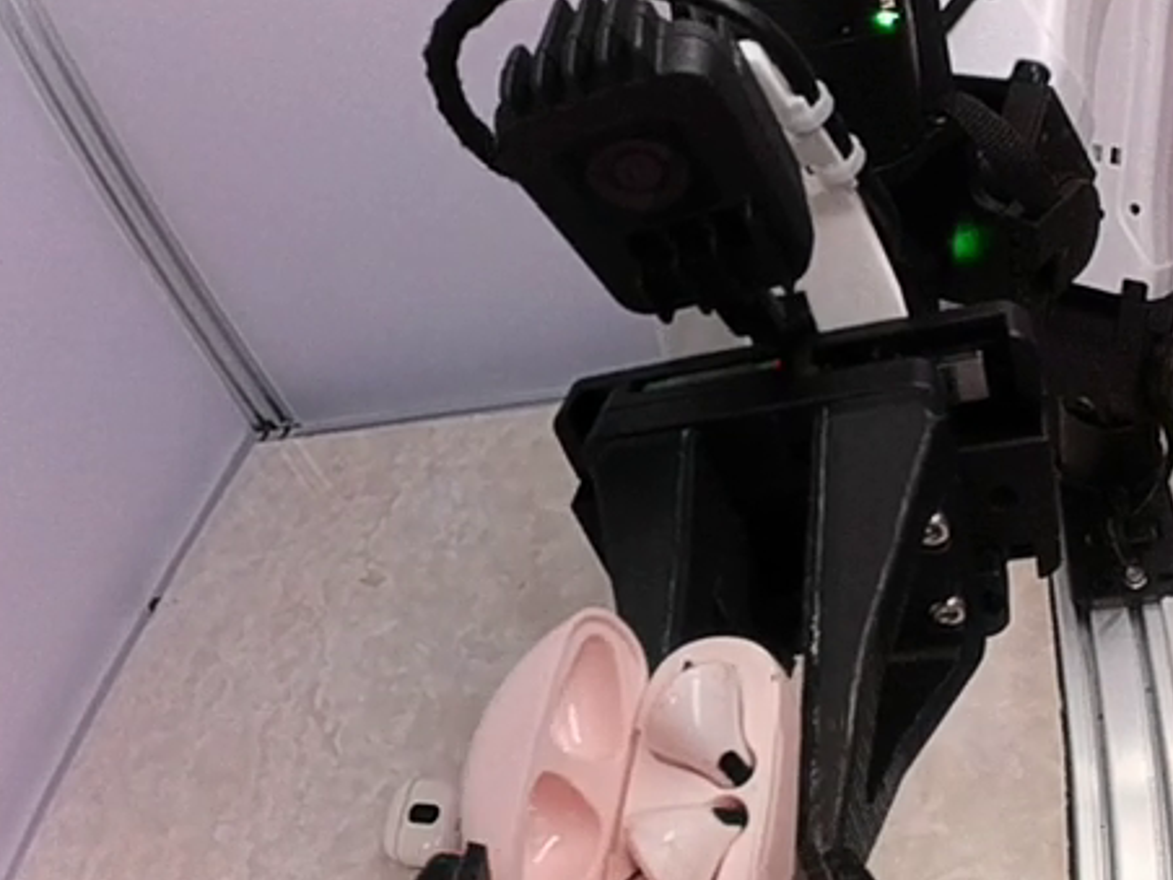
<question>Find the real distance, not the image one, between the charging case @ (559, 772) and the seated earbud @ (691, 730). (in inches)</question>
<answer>Roughly 0.7 in</answer>
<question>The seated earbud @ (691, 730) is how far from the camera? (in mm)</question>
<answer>Roughly 115 mm</answer>
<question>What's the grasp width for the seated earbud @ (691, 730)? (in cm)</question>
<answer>Roughly 1.3 cm</answer>
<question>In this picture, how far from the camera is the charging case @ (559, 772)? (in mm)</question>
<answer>Roughly 113 mm</answer>
